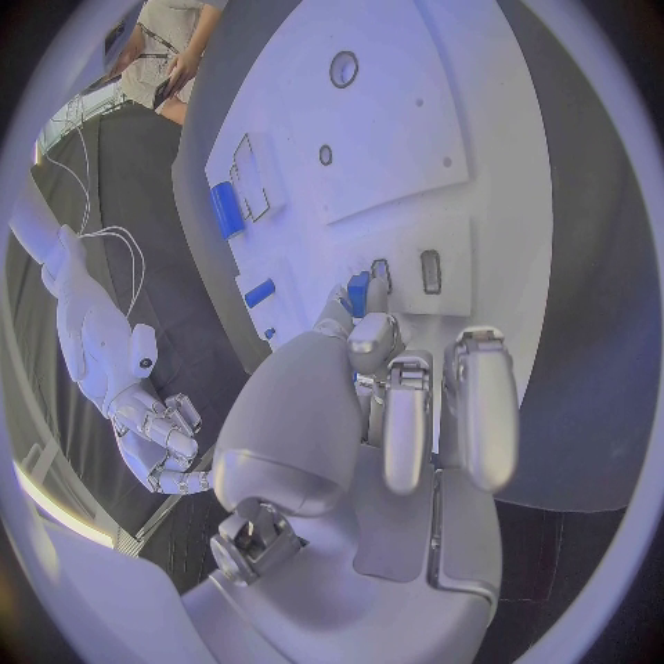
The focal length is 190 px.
The surface at (310,168) is at a depth of 5.0 in.
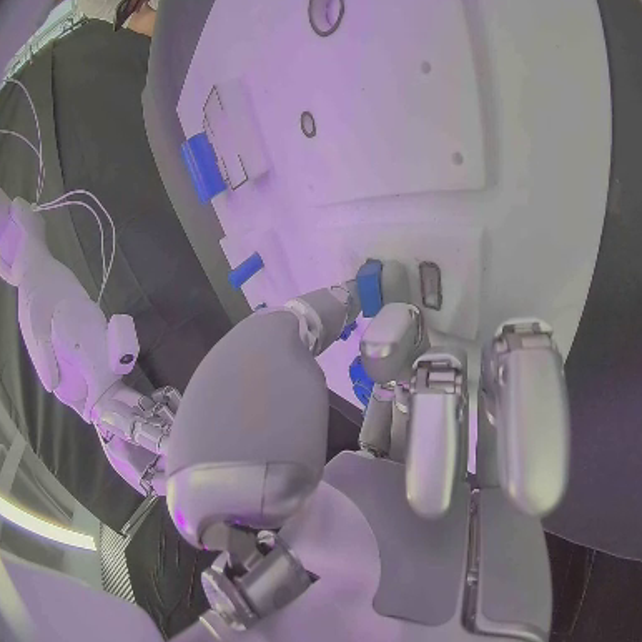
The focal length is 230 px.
The surface at (463,138) is at a depth of 2.5 in.
